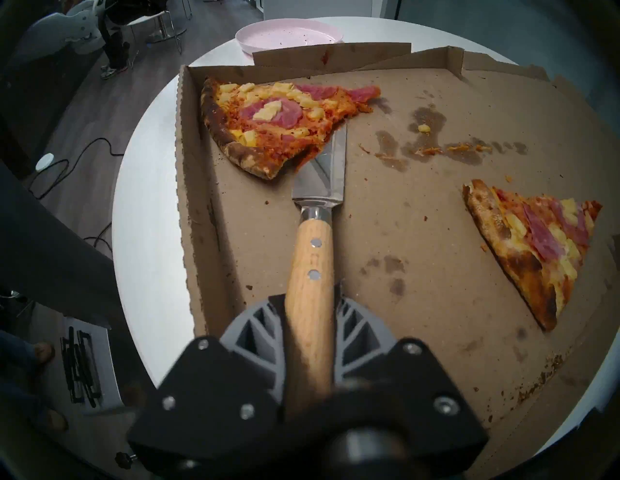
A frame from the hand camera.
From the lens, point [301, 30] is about 41.2 cm away.
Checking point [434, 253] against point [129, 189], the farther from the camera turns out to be point [129, 189].
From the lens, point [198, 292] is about 11.0 cm away.
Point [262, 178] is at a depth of 20.8 cm.
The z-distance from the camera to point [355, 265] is 16.8 cm.
